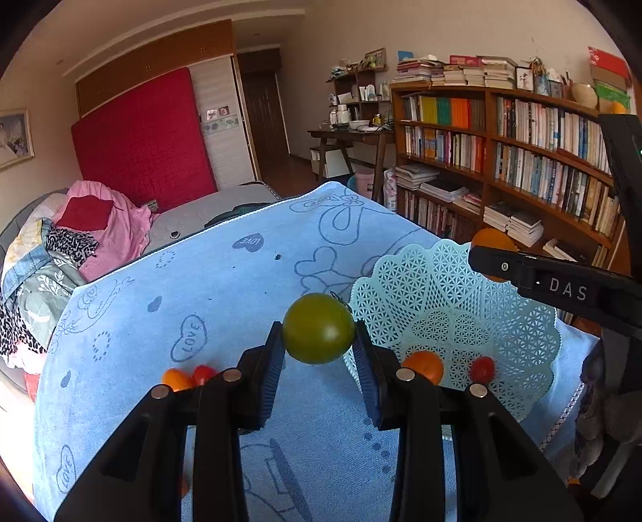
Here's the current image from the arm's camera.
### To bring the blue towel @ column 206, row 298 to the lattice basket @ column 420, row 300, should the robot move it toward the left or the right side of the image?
right

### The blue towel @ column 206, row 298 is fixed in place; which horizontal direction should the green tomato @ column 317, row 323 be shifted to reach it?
left

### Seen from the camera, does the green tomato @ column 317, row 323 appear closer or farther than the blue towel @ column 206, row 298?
closer

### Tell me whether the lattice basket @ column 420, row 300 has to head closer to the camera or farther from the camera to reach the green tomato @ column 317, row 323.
closer

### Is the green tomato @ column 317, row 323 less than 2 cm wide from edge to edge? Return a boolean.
False

